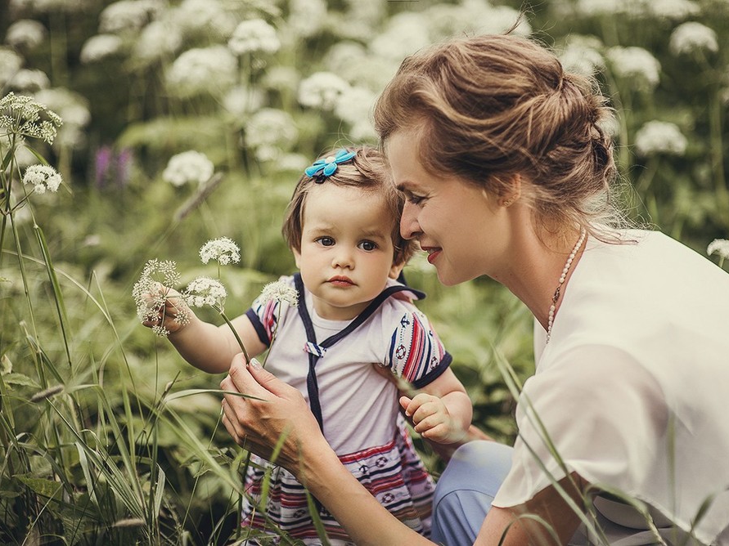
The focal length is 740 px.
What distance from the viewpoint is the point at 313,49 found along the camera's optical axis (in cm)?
564

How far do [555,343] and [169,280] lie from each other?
87cm

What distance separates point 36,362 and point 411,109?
1107 mm

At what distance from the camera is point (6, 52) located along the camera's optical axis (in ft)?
11.3

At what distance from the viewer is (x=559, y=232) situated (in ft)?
5.98

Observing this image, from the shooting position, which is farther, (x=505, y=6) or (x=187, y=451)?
(x=505, y=6)

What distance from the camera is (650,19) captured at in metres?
4.28

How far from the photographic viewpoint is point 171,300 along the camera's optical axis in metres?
1.73

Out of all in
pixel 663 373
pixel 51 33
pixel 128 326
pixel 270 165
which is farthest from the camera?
pixel 51 33

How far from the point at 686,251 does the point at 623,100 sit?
8.30 ft

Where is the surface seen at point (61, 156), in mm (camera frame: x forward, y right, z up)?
(3999, -1635, 630)

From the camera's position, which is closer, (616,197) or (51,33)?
(616,197)

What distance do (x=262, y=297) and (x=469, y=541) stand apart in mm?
801

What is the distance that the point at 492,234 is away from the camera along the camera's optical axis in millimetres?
1736

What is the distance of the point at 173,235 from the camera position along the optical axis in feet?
13.1

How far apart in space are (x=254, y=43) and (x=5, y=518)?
1.93m

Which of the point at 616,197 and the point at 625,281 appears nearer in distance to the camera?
the point at 625,281

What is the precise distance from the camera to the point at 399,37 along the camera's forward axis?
4210 mm

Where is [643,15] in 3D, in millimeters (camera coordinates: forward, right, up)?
(4129, 1540, 1421)

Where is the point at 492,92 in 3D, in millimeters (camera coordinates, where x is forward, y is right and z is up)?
(1634, 279, 395)

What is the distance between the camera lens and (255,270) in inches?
144

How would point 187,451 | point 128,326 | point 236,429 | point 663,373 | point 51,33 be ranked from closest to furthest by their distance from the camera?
point 663,373
point 236,429
point 187,451
point 128,326
point 51,33

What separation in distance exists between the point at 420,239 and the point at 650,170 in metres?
2.67
